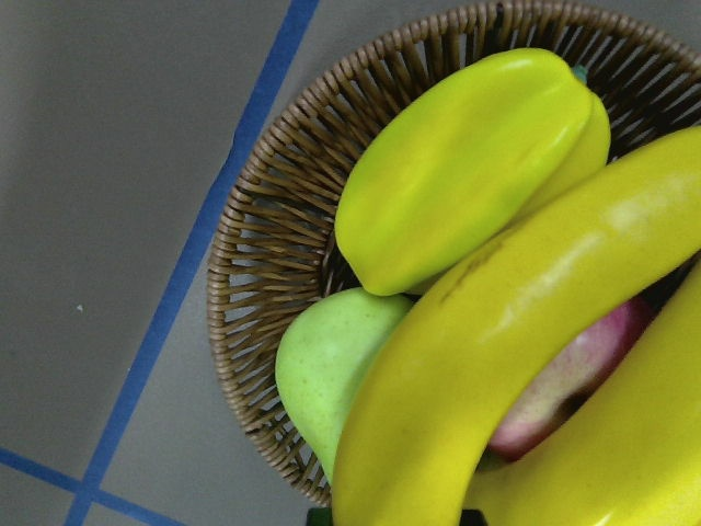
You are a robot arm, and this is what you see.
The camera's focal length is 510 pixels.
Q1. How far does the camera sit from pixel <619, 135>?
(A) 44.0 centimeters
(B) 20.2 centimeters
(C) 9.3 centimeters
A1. B

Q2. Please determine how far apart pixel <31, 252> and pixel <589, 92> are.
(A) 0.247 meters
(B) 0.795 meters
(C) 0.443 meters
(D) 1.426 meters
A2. A

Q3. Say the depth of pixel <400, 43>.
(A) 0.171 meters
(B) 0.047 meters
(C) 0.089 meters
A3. A

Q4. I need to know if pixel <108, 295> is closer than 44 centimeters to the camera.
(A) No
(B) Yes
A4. B

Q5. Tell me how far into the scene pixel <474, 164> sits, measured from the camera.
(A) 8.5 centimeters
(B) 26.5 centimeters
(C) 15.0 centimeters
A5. C

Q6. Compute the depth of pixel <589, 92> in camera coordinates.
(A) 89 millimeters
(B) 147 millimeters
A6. B

